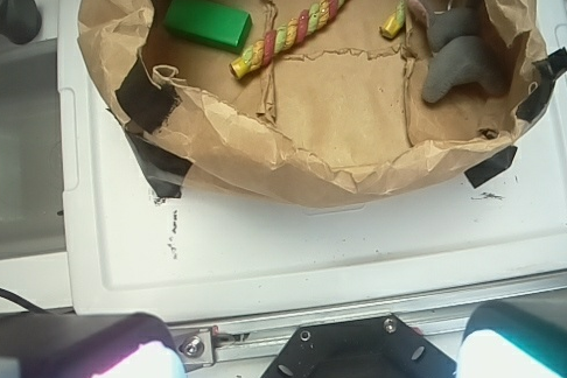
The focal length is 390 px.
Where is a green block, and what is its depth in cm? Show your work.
Pixel: (207, 21)
Opposite edges: (167, 10), (248, 34)
Span in pixels = sqrt((248 - 167)^2 + (34 - 10)^2) = 84 px
Physical span ≈ 6.4 cm
Depth = focal length * physical span / span in pixels = 390 * 6.4 / 84 = 29.7 cm
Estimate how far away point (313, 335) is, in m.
0.267
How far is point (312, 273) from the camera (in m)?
0.282
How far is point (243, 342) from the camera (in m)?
0.280
